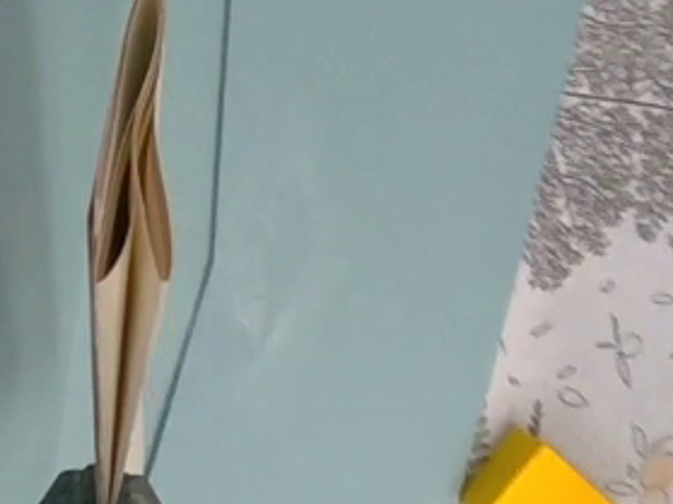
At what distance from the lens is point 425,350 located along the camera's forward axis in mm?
267

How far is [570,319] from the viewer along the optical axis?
0.285m

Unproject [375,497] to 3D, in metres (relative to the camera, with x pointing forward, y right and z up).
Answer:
(0.270, 0.009, -0.063)

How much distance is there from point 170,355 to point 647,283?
0.132 metres

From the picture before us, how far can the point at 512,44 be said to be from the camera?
0.260 m

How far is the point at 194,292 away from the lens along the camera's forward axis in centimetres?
23.5

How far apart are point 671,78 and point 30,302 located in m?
0.168

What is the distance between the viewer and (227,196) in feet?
0.770

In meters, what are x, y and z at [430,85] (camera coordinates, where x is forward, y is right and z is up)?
(0.253, 0.020, 0.037)

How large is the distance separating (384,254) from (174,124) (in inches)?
2.43

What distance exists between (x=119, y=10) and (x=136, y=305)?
0.109m

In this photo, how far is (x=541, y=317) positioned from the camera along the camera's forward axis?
281mm

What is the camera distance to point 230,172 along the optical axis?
23.4cm

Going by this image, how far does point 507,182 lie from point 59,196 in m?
0.111

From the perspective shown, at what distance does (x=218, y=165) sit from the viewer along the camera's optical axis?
0.232m

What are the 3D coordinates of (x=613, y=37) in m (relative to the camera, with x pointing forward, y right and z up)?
(0.273, 0.063, 0.050)

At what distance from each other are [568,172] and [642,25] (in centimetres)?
3.8

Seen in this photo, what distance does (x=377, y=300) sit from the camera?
25.8 cm
